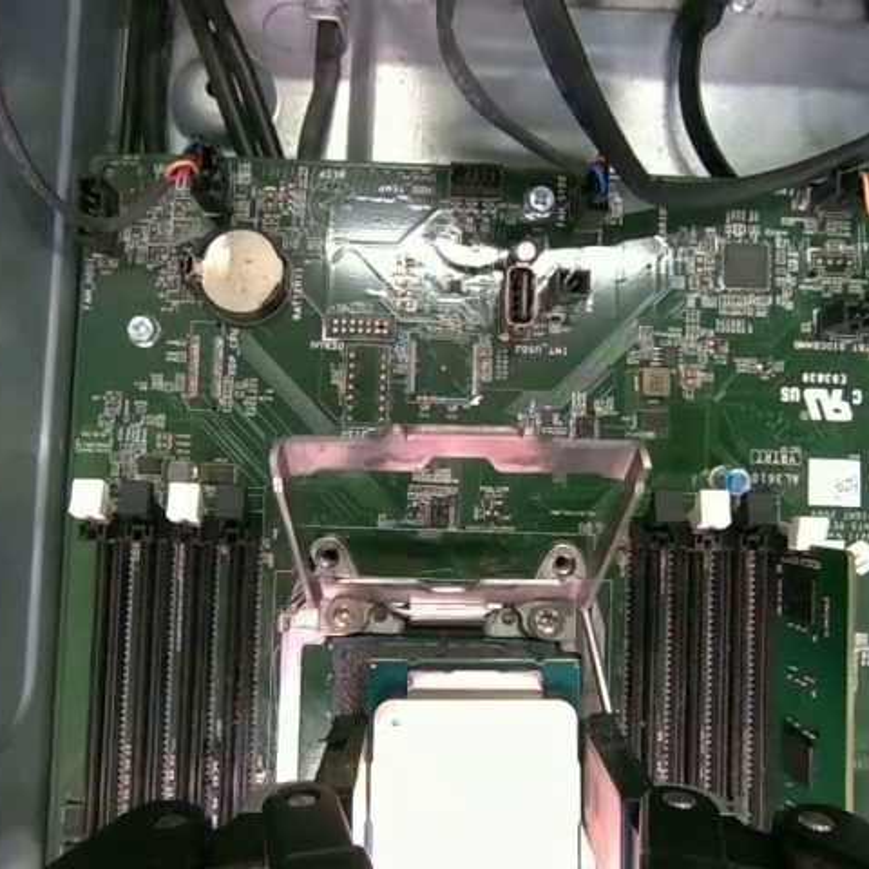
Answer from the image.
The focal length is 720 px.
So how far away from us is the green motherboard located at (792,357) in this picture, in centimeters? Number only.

17.6

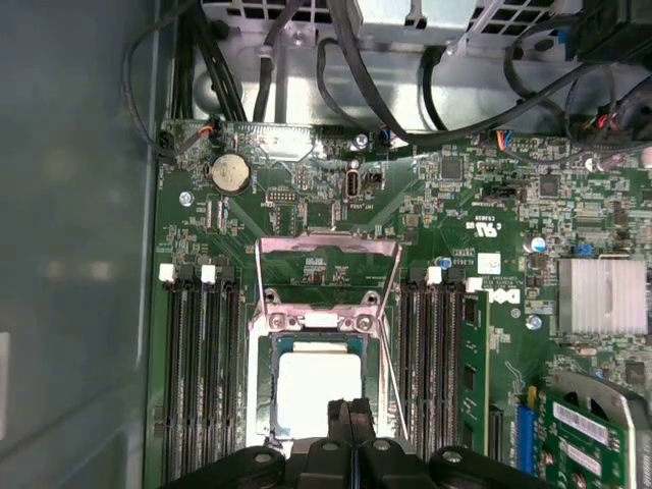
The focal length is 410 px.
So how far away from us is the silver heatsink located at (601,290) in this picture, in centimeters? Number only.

21.9

